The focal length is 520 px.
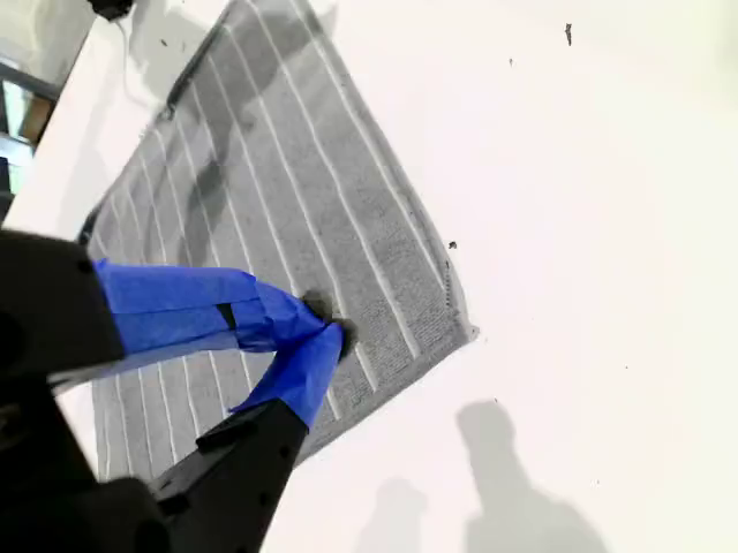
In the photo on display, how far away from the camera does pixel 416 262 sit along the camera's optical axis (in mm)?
191

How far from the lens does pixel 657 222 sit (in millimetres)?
139

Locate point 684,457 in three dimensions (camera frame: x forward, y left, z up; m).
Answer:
(0.129, -0.077, -0.045)

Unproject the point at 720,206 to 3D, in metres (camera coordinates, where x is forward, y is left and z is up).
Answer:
(0.130, -0.086, 0.017)

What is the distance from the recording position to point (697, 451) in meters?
0.13

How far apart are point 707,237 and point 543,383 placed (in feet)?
0.19

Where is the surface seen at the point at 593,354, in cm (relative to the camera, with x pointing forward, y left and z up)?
(14.6, -6.1, -2.2)

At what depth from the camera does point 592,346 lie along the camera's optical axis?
14.7cm

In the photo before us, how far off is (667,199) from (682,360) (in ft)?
0.14

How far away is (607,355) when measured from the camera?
0.471 feet

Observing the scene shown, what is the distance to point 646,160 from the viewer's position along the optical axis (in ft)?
0.47

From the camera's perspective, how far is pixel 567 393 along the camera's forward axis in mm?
150

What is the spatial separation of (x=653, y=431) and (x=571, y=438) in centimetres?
2.2

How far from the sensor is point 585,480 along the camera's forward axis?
0.14 m

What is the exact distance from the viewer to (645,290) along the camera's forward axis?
139 mm

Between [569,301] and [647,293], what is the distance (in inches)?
0.83

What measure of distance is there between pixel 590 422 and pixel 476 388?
3.6 cm
